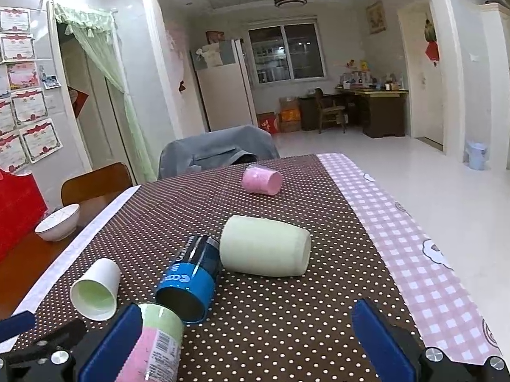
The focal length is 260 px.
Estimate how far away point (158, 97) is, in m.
2.114
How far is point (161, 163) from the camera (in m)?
1.071
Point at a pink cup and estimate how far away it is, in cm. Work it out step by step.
Pixel: (258, 179)
Edges: (242, 176), (281, 185)
Span in pixels = √((281 − 242)² + (185 − 176)²) = 40 px
Physical span ≈ 8.8 cm
Distance = focal length × physical span ÷ span in pixels = 260 × 8.8 ÷ 40 = 57.2 cm
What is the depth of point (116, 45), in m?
1.757
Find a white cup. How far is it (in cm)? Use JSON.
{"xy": [93, 292], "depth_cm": 33.3}
